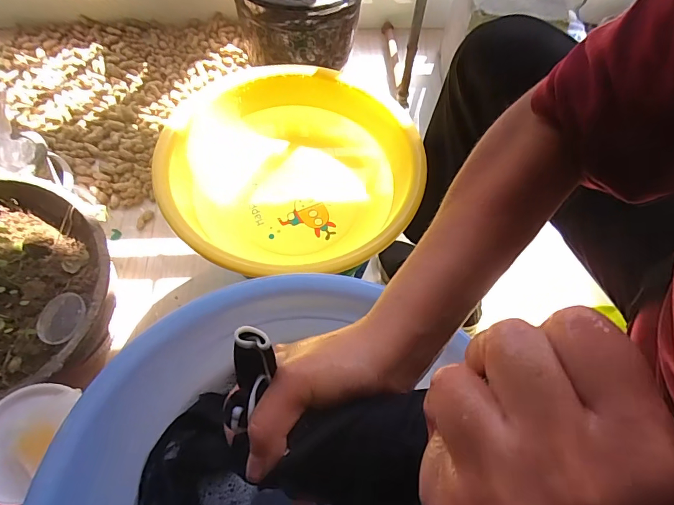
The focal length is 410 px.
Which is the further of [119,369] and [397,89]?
[397,89]

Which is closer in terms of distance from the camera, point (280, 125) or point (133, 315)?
point (280, 125)

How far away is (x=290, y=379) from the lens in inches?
8.39

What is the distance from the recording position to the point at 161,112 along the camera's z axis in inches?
37.21

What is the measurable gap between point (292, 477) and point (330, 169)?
0.48 m

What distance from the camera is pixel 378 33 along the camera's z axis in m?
1.13

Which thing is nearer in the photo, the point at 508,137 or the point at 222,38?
the point at 508,137

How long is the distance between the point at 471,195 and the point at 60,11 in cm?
141.3

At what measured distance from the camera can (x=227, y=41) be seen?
3.499 ft

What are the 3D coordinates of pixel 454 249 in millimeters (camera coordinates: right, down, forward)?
(72, -2, 248)

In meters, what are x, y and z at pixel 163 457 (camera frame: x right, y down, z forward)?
(-0.173, 0.204, 0.407)

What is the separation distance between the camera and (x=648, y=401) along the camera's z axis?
0.351 feet

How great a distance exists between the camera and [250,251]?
0.56m

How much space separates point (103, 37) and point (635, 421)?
1.31 m

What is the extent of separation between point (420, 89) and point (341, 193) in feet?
3.13

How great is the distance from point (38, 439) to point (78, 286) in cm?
21.4

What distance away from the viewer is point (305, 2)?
0.68 metres

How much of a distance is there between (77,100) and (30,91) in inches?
4.61

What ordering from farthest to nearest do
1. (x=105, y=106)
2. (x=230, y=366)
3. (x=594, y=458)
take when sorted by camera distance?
(x=105, y=106) → (x=230, y=366) → (x=594, y=458)

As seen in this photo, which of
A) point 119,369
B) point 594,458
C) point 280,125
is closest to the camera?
point 594,458

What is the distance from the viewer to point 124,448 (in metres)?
0.37

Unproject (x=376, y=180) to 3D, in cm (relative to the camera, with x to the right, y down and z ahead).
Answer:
(5.8, -10.7, 60.2)

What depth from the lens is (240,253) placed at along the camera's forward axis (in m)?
0.56
